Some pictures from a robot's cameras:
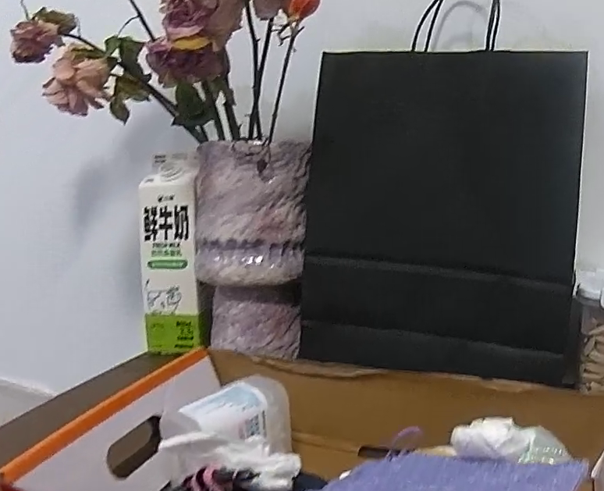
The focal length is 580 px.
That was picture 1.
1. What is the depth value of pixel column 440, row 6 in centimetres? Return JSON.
{"result_cm": 57.8}
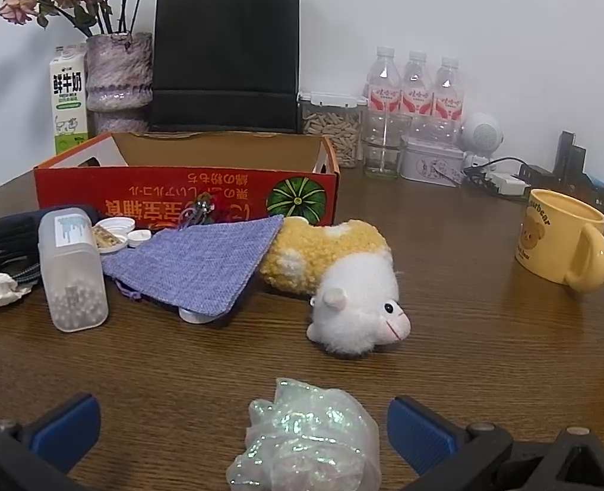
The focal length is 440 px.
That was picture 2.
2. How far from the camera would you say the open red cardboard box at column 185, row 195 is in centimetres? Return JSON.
{"result_cm": 43.1}
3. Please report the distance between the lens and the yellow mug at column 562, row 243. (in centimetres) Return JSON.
{"result_cm": 40.0}
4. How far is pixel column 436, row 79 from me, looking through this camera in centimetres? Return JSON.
{"result_cm": 78.5}
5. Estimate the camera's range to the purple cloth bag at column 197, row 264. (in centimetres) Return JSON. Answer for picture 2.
{"result_cm": 34.4}
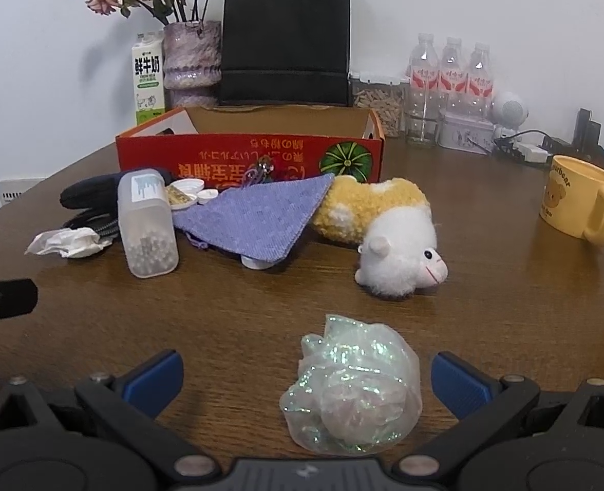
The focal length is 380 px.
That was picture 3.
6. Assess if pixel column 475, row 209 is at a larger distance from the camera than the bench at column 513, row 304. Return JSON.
{"result": true}
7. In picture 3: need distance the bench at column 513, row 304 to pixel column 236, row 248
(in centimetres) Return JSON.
{"result_cm": 22.7}
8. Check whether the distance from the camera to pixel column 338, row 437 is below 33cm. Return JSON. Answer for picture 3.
{"result": true}
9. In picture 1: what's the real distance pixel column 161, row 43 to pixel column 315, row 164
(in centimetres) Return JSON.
{"result_cm": 18.9}
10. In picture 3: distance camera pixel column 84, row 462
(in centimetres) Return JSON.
{"result_cm": 4.9}
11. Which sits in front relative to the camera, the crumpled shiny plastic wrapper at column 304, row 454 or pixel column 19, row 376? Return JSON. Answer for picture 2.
{"result": "crumpled shiny plastic wrapper at column 304, row 454"}
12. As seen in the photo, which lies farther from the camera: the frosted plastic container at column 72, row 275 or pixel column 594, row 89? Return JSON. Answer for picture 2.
{"result": "pixel column 594, row 89"}
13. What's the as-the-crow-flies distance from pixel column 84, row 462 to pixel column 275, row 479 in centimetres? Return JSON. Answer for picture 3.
{"result_cm": 3.3}
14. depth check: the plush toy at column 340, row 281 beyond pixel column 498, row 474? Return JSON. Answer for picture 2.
{"result": true}
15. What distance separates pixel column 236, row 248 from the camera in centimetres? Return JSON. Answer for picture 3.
{"result_cm": 30.6}
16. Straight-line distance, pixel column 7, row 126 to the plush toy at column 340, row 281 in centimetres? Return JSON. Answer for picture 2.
{"result_cm": 97.3}
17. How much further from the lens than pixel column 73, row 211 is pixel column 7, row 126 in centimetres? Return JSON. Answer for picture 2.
{"result_cm": 55.0}
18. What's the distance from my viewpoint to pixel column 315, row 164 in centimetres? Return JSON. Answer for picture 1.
{"result_cm": 55.4}
